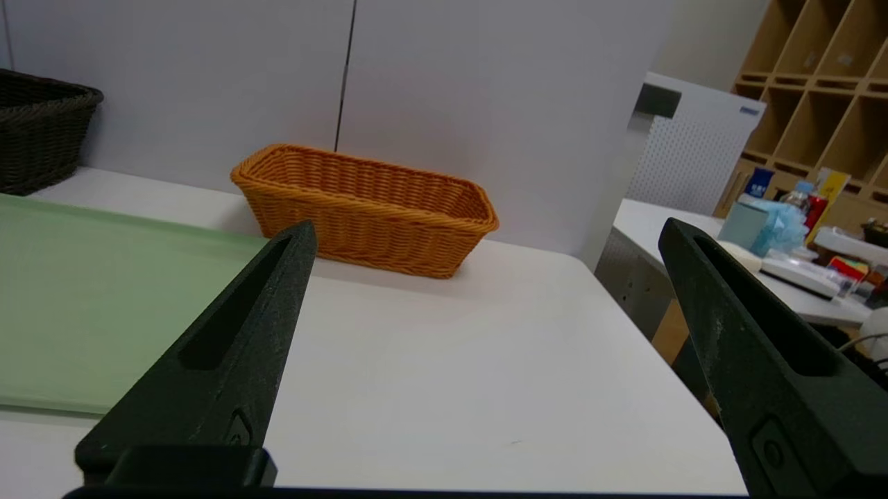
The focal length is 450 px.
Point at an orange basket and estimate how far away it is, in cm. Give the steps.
Location: (402, 219)
Edges: (240, 188), (482, 235)
Size in the image = √((482 - 240)² + (235 - 188)²) = 247 px
Real size ≈ 25.1 cm
Distance = focal length · real size / size in the image = 450 · 25.1 / 247 = 45.7 cm
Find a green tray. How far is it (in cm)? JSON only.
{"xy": [112, 276], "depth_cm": 38.9}
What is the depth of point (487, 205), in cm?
55.4
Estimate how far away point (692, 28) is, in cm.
236.4
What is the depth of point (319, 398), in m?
0.315
